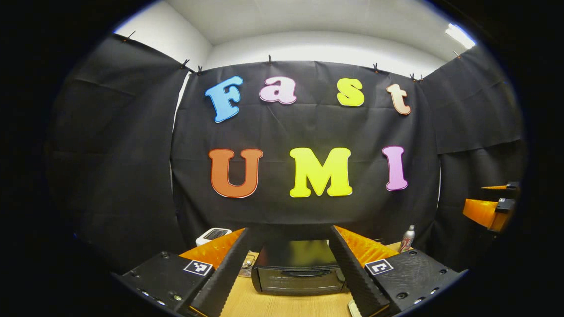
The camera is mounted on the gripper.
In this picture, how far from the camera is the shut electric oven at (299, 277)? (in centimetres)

around 28.8 cm

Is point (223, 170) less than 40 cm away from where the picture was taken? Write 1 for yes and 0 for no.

0

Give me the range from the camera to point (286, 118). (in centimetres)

around 79.7 cm

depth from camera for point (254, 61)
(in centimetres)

around 93.9 cm

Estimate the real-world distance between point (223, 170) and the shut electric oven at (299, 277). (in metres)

around 0.649 m

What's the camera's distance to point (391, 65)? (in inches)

around 33.8 in

